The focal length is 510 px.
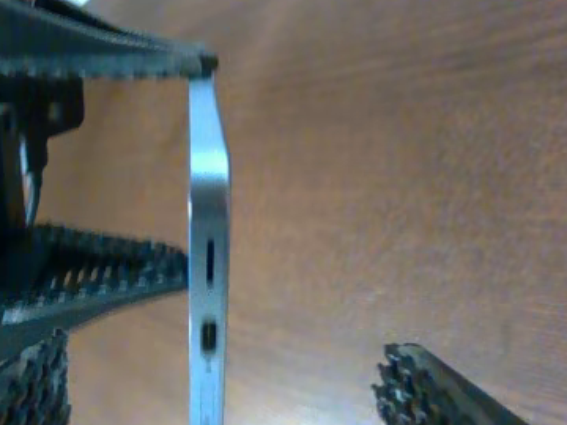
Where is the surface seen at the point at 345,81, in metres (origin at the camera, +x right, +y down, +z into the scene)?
(0.036, -0.077, 0.302)

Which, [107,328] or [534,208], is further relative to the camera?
[107,328]

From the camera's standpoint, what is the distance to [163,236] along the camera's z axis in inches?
17.01

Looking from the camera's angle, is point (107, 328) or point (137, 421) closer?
point (137, 421)

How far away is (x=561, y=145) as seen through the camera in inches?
8.21

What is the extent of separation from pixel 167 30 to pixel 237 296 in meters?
0.304

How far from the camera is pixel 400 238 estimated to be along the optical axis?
255 mm

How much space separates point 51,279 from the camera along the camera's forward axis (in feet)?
0.581

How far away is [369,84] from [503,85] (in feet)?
0.251

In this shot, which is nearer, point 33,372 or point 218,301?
point 33,372

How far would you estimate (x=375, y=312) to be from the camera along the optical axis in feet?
0.849

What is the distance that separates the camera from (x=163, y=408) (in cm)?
38.4

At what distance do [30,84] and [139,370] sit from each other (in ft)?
0.936

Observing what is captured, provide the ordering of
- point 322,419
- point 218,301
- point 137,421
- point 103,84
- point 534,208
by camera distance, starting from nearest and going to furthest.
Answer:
point 218,301 < point 534,208 < point 322,419 < point 137,421 < point 103,84

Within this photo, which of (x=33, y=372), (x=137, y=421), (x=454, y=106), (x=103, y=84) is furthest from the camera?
(x=103, y=84)

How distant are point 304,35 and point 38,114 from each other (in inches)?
7.41

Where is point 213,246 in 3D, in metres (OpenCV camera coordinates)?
(-0.014, 0.007, 0.099)

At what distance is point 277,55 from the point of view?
0.356 m

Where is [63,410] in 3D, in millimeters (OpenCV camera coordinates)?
(-42, 37, 94)

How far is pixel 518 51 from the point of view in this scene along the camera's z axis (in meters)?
0.227

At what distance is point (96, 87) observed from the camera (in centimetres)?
64.5

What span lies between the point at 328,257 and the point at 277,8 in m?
0.192

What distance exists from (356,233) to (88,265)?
14.2 centimetres
